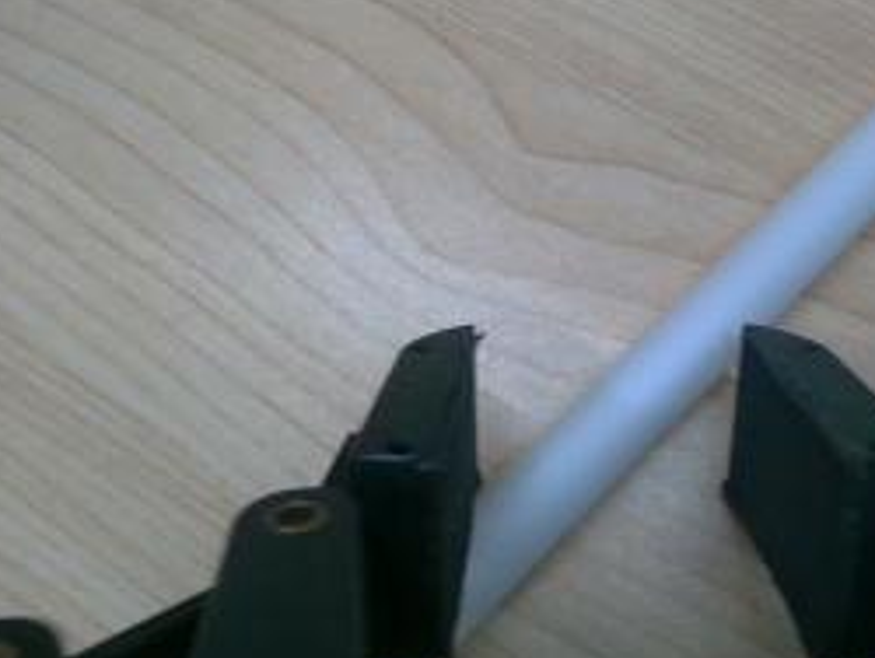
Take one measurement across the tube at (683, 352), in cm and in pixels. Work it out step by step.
Physical size ≈ 1.2 cm
Endpoints: (656, 326), (713, 382)
Size in pixels = √((713 − 656)² + (382 − 326)²) = 80 px
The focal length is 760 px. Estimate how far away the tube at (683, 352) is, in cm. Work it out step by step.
Distance = focal length × physical size / size in pixels = 760 × 1.2 / 80 = 11.4 cm
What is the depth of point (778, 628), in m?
0.106
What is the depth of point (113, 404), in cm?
12.3
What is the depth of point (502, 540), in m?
0.106
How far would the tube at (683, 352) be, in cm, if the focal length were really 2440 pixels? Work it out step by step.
Distance = focal length × physical size / size in pixels = 2440 × 1.2 / 80 = 36.6 cm
